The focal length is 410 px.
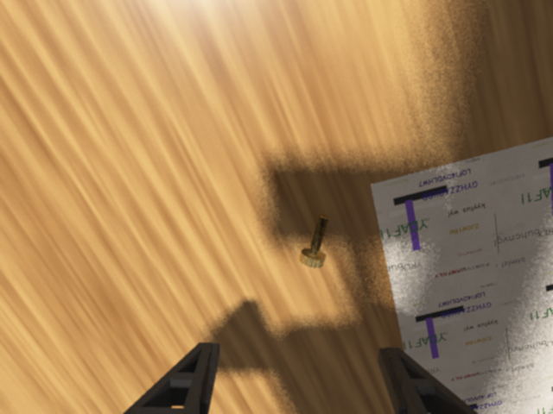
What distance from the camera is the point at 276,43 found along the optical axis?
0.168 meters

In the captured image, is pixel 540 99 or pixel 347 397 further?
pixel 347 397

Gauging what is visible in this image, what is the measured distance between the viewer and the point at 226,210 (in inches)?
7.54

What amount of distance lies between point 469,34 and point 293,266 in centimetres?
12.7

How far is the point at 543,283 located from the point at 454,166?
0.266 feet

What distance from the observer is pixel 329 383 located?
226mm

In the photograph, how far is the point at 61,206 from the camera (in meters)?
0.189

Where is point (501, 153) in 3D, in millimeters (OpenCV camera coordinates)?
(101, -24, 185)

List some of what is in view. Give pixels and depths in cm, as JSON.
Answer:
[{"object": "bolt", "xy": [314, 251], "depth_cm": 19.0}]

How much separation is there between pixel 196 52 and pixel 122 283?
116mm

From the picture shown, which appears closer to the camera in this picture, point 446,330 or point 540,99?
point 540,99

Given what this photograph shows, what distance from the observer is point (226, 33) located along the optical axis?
0.166m

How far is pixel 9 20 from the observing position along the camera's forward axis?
16.3 centimetres

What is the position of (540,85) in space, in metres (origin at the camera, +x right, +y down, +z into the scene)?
(0.113, -0.052, 0.176)

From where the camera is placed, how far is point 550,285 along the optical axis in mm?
208

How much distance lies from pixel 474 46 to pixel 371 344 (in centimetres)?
15.1

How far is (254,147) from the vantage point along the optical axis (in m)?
0.182

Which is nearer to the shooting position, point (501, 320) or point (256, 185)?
point (256, 185)
